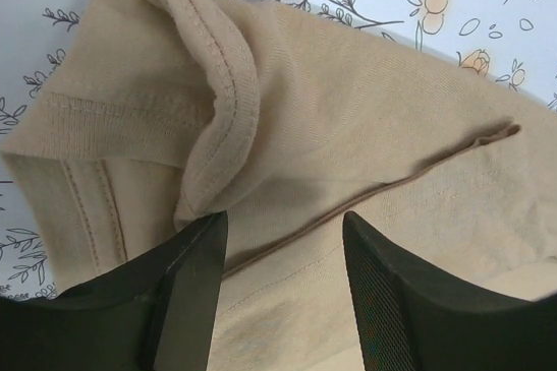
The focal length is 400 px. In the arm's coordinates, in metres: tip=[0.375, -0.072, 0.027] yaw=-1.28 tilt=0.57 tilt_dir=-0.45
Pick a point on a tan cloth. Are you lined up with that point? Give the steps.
Tan cloth: pixel (192, 105)
Going straight down, the gripper lands at: (274, 209)
Gap right in the image ≈ -0.028 m
Gap up in the image ≈ 0.046 m
Image right, in the arm's axes = (cos(yaw), sin(yaw)) = (cos(-1.28), sin(-1.28)) = (0.287, -0.958)
Image up, in the arm's axes = (-sin(yaw), cos(yaw)) = (0.958, 0.287)
Move = gap right * image right + gap up * image up = -0.028 * (0.287, -0.958) + 0.046 * (0.958, 0.287) = (0.036, 0.040) m
Goal = tip + move = (0.375, -0.072) + (0.036, 0.040) = (0.411, -0.032) m
Distance to move = sqrt(0.036^2 + 0.040^2) = 0.054 m
Lined up (within 0.02 m)? 0.054 >= 0.02, so no
